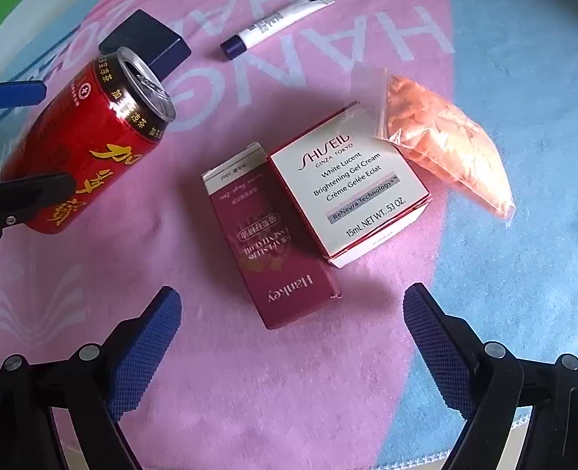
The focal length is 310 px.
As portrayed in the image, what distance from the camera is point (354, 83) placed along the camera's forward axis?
0.142 m

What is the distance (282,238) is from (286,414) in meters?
0.084

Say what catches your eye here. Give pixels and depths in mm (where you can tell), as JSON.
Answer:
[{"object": "cloth", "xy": [560, 109]}, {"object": "white Shiseido box", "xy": [346, 187], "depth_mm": 94}, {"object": "blue cap", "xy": [233, 47], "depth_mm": 154}, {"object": "dark red carton", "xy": [272, 246], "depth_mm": 108}]

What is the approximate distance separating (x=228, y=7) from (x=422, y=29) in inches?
5.60

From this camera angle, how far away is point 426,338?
9.1 cm

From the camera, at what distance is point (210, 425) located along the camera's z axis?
0.130m

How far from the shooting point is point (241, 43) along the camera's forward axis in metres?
0.154

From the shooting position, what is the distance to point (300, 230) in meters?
0.106

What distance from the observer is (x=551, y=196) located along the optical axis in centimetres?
10.9

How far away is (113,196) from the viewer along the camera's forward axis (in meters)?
0.167

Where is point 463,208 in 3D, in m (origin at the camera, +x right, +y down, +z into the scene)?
(0.079, -0.011, 0.121)

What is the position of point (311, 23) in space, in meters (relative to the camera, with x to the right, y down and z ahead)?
(0.014, -0.133, 0.157)

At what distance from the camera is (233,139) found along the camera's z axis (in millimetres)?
153

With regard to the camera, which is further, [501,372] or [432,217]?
[432,217]

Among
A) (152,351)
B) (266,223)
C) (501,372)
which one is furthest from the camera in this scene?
(266,223)

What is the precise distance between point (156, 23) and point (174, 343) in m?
0.214

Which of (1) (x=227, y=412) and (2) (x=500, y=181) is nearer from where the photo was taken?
(2) (x=500, y=181)

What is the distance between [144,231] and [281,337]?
0.308 ft
